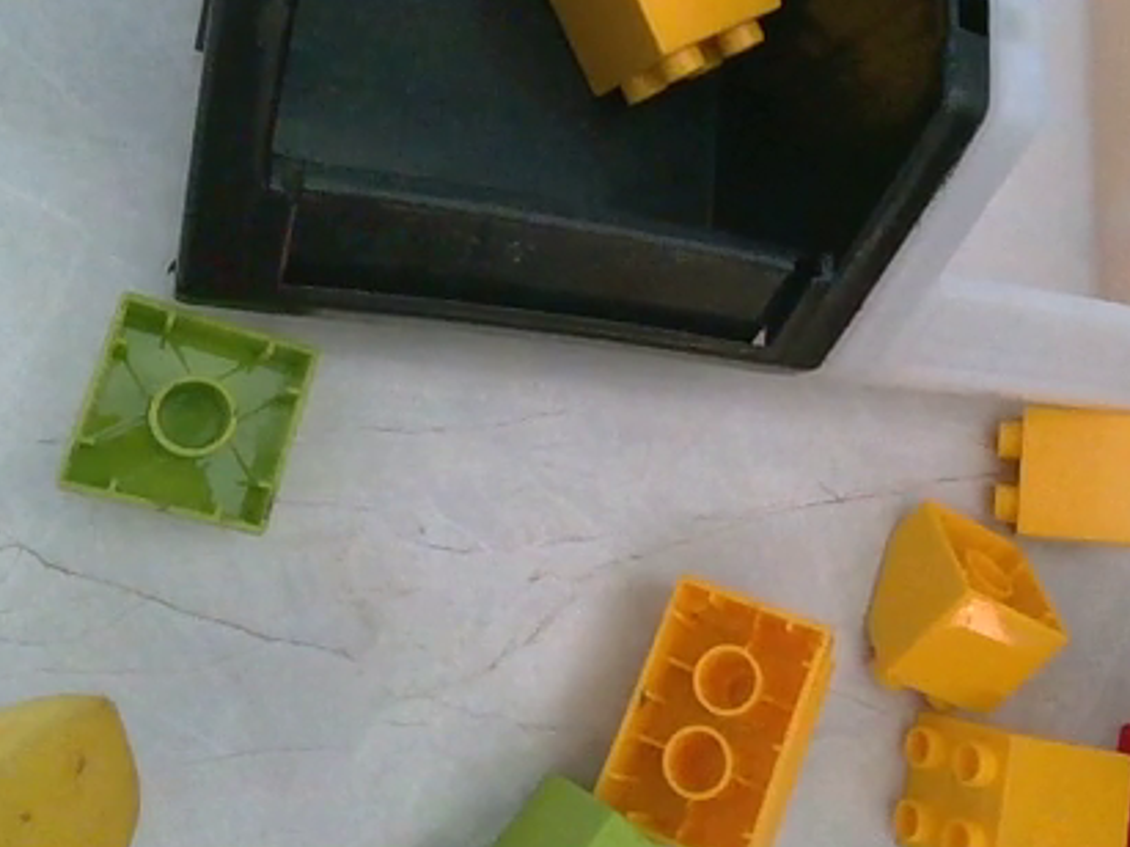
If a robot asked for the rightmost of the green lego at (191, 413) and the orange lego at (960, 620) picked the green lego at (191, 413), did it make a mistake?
yes
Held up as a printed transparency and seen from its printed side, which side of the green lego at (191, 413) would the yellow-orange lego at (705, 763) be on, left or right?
right
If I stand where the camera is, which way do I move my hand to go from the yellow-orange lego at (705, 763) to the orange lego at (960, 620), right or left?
right
